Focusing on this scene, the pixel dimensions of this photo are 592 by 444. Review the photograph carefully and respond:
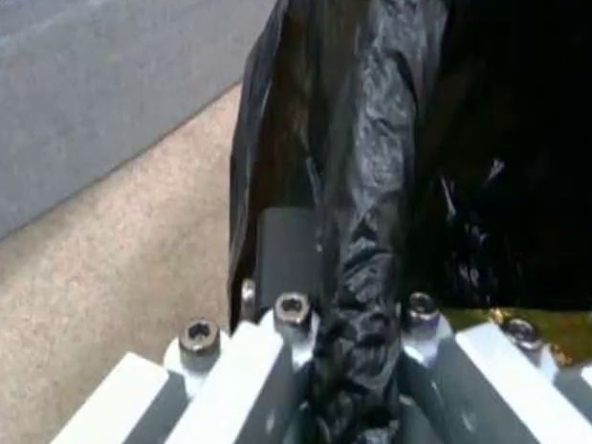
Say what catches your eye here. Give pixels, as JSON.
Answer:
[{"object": "crinkly black bag", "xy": [360, 169]}]

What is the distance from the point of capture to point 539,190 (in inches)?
10.20

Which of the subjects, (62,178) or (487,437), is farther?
(62,178)

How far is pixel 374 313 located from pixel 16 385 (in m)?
0.45

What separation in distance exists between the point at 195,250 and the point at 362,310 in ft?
1.49

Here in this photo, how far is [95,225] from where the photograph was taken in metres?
0.53

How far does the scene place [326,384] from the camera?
92mm

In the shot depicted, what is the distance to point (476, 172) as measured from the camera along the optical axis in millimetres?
254

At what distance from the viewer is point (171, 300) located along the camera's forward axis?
0.49m

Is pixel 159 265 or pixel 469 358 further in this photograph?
pixel 159 265

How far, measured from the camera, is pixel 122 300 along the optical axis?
0.48m

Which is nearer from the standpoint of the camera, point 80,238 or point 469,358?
point 469,358

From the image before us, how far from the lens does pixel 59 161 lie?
0.50 meters

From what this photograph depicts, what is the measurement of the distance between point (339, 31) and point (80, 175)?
0.49m

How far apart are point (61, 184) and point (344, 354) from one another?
1.669 ft

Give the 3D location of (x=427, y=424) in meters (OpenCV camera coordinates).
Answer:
(0.027, 0.031, 0.098)

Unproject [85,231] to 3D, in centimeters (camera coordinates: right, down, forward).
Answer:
(-23.9, 0.7, 52.0)

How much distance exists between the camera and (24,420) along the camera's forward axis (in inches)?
16.32
